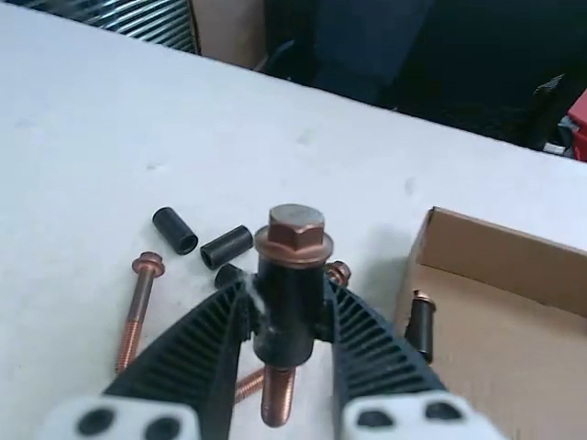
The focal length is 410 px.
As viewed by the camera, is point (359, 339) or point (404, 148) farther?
point (404, 148)

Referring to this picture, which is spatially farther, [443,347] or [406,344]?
[443,347]

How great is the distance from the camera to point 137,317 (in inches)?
9.28

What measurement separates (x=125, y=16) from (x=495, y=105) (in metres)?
0.810

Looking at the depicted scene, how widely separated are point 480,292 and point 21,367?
0.284 metres

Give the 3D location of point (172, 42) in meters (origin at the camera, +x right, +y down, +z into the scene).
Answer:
(-0.346, -0.480, 1.121)

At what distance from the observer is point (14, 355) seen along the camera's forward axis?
22.5cm

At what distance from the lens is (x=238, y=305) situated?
0.113 metres

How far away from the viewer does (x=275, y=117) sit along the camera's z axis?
0.429m

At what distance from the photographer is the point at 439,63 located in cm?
57.2

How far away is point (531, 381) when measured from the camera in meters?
0.249

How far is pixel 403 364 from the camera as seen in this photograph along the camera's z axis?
0.092 meters

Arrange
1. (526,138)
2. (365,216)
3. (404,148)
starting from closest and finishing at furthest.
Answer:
(365,216), (404,148), (526,138)

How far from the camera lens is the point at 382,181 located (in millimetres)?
374

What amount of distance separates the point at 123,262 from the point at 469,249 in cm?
23.0

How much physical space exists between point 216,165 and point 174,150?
0.042m

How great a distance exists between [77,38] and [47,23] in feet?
0.208

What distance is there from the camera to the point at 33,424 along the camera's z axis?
202mm

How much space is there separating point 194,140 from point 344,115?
164 mm

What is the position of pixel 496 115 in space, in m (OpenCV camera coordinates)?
(0.307, -0.166, 0.654)

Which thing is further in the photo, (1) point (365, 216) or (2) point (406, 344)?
(1) point (365, 216)

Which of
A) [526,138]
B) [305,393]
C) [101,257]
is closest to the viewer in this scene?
[305,393]

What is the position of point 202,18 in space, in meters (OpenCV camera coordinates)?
(-0.285, -0.579, 1.193)
